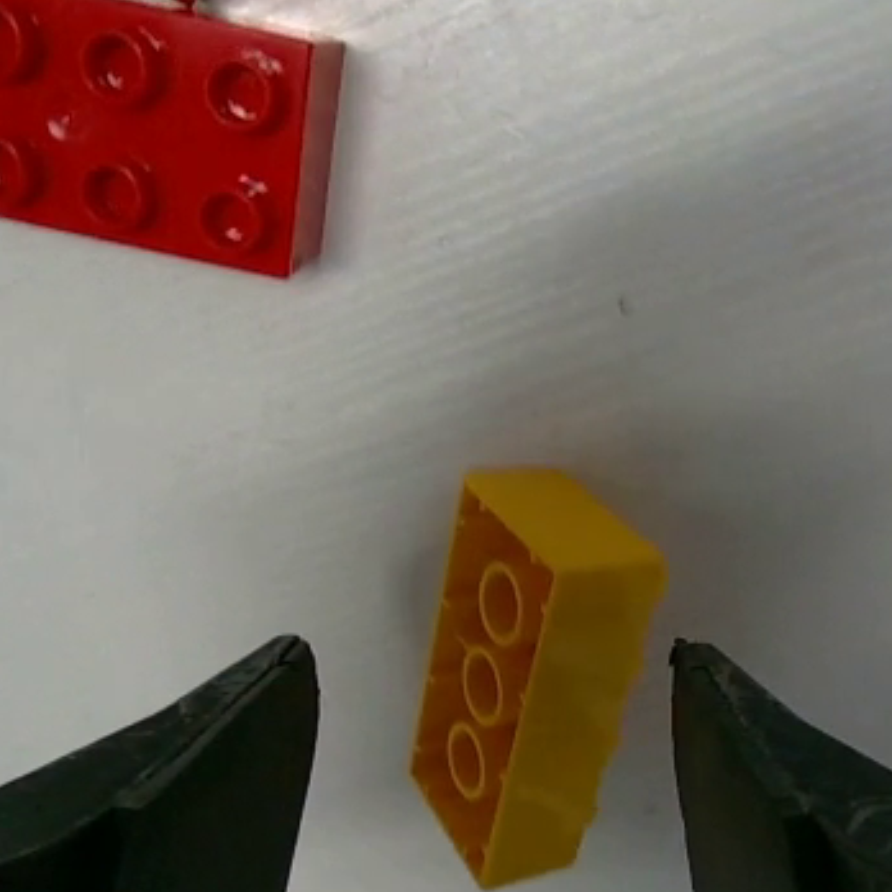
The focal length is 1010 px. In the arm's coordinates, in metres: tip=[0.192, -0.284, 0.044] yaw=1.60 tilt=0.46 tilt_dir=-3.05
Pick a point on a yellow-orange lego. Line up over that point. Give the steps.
Yellow-orange lego: at (554, 585)
Where the gripper would land: (496, 623)
Gap right in the picture ≈ 0.009 m
Gap up in the picture ≈ 0.014 m
Picture right, in the arm's axes = (cos(yaw), sin(yaw)) = (cos(1.60), sin(1.60)) = (-0.029, 1.000)
Picture up, in the arm's axes = (-sin(yaw), cos(yaw)) = (-1.000, -0.029)
Move = gap right × picture right + gap up × picture up = 0.009 × (-0.029, 1.000) + 0.014 × (-1.000, -0.029) = (-0.014, 0.009) m
Target = tip + move = (0.192, -0.284) + (-0.014, 0.009) = (0.178, -0.275) m
Distance to move = √((-0.014)² + 0.009²) = 0.017 m
Lined up before the move (within 0.02 m)? 0.017 < 0.02, so yes
